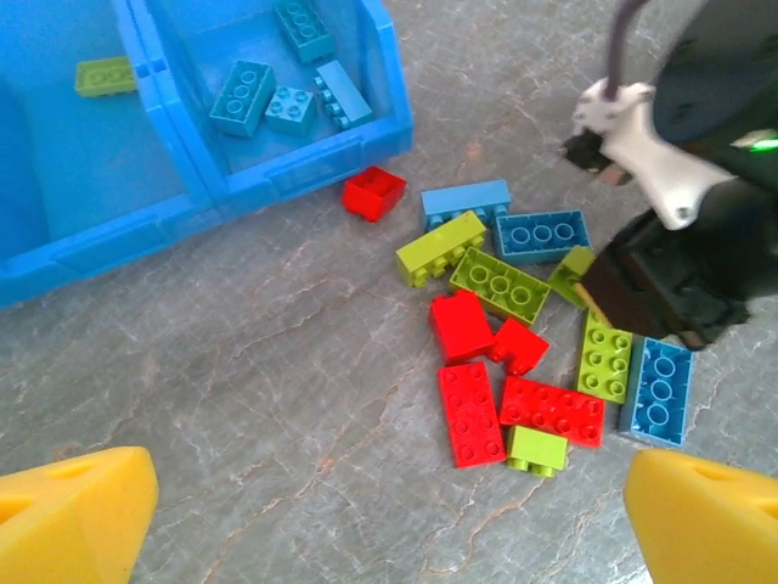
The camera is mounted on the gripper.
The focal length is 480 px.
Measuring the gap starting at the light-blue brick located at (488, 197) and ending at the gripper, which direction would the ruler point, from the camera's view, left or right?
left

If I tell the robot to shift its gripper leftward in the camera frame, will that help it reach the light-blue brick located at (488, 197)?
no

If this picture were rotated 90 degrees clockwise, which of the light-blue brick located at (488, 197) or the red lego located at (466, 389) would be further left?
the red lego

